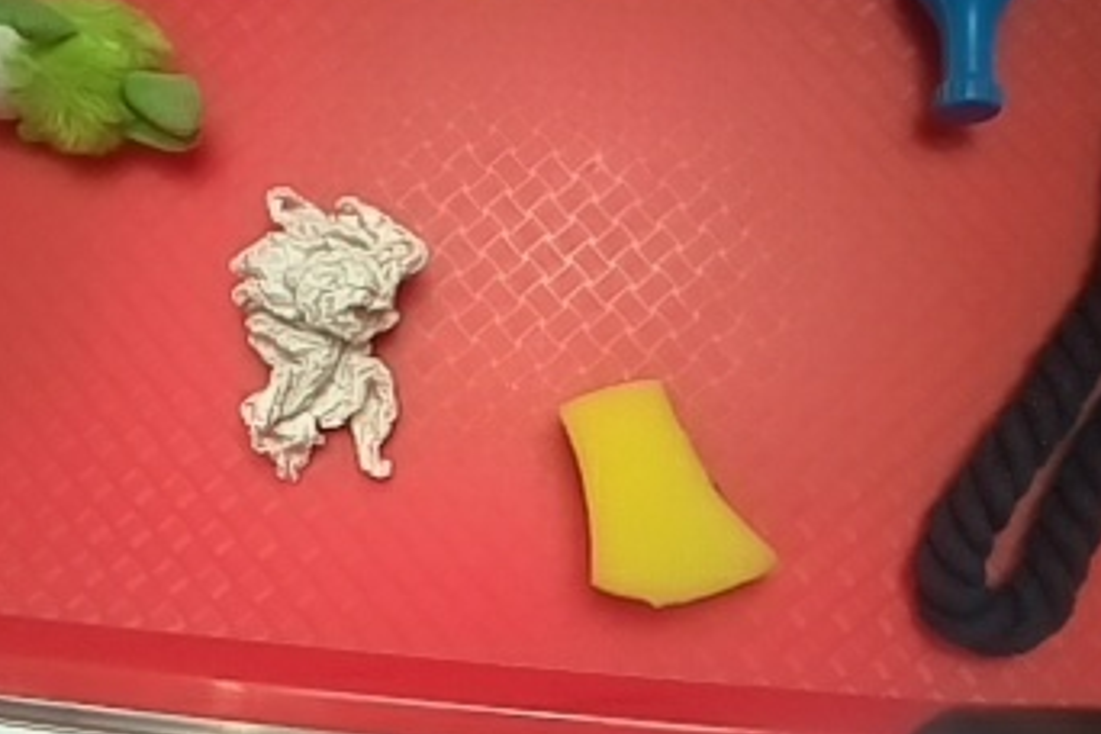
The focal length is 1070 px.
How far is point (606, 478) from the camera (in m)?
0.258
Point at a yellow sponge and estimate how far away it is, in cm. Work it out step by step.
Location: (655, 500)
Opposite edges: (635, 380), (691, 602)
Span in pixels = √((691 − 635)² + (602 − 380)²) = 229 px
True span ≈ 5.5 cm
Depth = focal length × true span ÷ span in pixels = 1070 × 5.5 ÷ 229 = 25.7 cm
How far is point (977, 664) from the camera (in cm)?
27.7
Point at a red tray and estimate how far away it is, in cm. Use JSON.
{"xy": [526, 606], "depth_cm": 28.2}
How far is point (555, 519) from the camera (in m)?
0.283
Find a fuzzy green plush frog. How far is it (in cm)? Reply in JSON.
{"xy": [69, 69], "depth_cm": 26.1}
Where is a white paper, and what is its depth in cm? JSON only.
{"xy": [320, 329], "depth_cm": 26.7}
